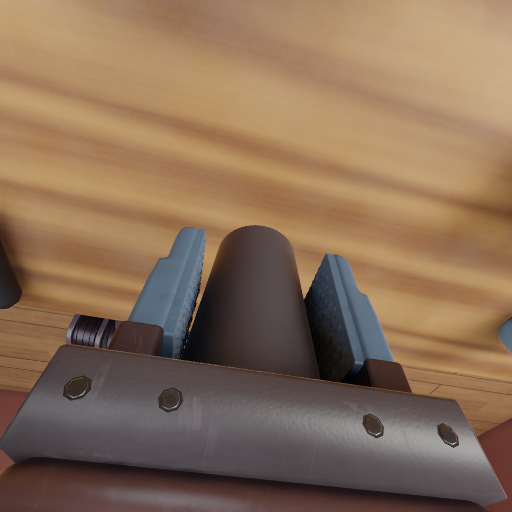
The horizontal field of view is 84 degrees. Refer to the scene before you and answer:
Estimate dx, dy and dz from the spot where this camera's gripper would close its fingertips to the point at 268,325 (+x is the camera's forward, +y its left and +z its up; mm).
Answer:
(-39, -3, -14)

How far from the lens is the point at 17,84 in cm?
16.1

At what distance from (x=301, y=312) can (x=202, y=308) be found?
0.124 feet

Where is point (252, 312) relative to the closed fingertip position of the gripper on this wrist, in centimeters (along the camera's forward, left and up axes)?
(-3.6, 0.2, -1.1)

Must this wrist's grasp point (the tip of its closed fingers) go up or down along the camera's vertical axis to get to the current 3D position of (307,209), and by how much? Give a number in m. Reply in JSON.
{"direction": "up", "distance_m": 0.041}

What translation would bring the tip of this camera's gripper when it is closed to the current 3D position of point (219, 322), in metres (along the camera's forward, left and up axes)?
(-0.037, 0.013, -0.014)

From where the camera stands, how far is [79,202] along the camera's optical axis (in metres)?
0.207

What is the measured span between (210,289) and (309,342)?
1.71 inches

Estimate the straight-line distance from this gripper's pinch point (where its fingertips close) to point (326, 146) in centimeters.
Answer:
9.9

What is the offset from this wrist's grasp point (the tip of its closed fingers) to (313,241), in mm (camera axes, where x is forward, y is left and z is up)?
(91, -44, 19)

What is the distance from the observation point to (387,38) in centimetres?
14.3

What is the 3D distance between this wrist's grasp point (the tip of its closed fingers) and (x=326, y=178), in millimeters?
96

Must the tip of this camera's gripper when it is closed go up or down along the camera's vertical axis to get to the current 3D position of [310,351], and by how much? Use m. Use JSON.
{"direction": "down", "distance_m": 0.024}

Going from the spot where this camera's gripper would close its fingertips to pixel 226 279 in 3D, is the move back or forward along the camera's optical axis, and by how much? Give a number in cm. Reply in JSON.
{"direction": "back", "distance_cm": 1.8}

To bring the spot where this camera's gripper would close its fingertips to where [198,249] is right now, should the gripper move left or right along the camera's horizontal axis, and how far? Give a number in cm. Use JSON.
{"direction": "left", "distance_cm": 2.2}

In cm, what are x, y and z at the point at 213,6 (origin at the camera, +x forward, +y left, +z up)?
(13.8, 2.1, 12.0)

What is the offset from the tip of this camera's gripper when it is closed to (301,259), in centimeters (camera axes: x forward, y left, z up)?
(10.3, -3.6, 0.5)

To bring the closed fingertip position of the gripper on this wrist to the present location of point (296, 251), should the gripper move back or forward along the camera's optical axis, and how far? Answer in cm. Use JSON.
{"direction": "forward", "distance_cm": 9.8}

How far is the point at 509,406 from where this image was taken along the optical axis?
193.9 centimetres

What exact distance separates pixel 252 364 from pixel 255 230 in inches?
2.92
